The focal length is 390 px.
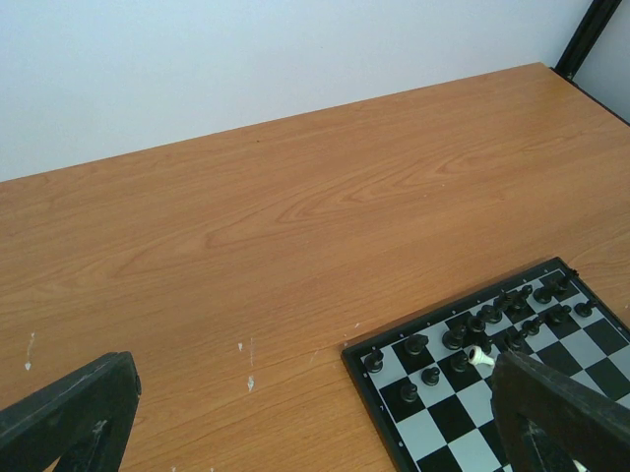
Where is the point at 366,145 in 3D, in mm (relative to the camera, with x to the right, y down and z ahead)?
(83, -139, 575)

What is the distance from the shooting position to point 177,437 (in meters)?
0.34

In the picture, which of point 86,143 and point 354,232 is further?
point 86,143

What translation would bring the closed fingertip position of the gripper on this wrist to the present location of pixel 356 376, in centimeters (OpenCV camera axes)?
(4.2, 9.4, 26.2)

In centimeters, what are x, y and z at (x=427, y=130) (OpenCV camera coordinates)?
(18.1, -16.8, 59.9)

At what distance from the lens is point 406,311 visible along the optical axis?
415 millimetres

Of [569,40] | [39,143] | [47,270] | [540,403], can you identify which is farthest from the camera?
[569,40]

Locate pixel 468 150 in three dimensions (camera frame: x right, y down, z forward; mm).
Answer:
(234, -130, 573)

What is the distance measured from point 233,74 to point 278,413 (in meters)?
0.43

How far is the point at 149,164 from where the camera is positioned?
0.54 metres

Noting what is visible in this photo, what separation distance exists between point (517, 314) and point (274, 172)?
34.5 cm

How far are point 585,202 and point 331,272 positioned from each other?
0.37 m

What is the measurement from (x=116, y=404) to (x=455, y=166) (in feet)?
1.79

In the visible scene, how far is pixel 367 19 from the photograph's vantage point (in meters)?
0.54

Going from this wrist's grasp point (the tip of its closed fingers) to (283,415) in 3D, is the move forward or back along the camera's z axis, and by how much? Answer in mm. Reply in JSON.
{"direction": "forward", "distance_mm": 254}

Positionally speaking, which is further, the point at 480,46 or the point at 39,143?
the point at 480,46

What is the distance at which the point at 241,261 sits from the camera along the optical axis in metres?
0.45

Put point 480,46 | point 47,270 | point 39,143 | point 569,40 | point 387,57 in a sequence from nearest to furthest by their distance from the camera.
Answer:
point 47,270
point 39,143
point 387,57
point 480,46
point 569,40

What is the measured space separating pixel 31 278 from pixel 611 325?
0.63 meters

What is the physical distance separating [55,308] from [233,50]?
0.38 m

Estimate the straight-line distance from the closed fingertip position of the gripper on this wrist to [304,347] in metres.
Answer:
0.30

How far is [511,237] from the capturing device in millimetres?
477

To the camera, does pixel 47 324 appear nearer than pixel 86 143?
Yes

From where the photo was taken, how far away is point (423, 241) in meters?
0.47

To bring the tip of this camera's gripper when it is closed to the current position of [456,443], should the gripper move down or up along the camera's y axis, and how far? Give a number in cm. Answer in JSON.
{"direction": "down", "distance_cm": 14.0}

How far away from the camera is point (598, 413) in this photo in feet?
0.20

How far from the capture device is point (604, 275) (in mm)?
445
